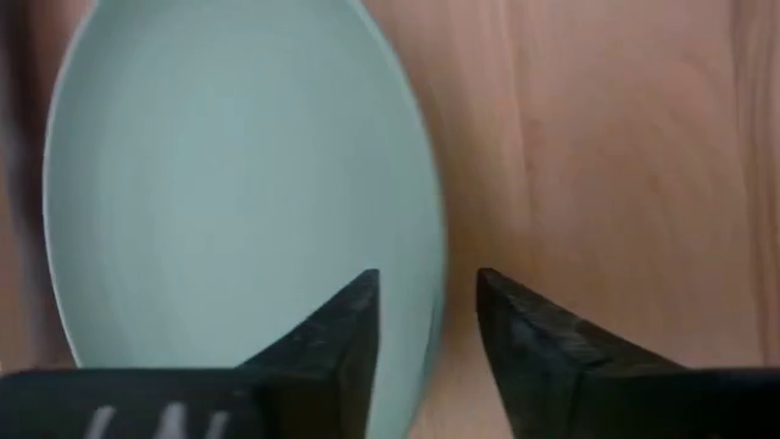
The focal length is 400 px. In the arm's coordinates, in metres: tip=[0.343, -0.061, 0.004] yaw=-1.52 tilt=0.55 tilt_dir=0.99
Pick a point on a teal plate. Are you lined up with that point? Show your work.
Teal plate: pixel (232, 183)
Spot straight below the gripper: (437, 288)
Offset right in the image: about -0.083 m
Offset up in the image: about 0.033 m
Image right, in the arm's axes = (cos(yaw), sin(yaw)) = (cos(-1.52), sin(-1.52)) = (0.051, -0.999)
Image up, in the arm's axes = (-sin(yaw), cos(yaw)) = (0.999, 0.051)
Move = offset right * image right + offset up * image up = -0.083 * (0.051, -0.999) + 0.033 * (0.999, 0.051) = (0.029, 0.085) m
Goal = tip + move = (0.343, -0.061) + (0.029, 0.085) = (0.372, 0.024) m
Distance to move = sqrt(0.029^2 + 0.085^2) = 0.090 m
Lined up (within 0.02 m)? 0.090 >= 0.02, so no
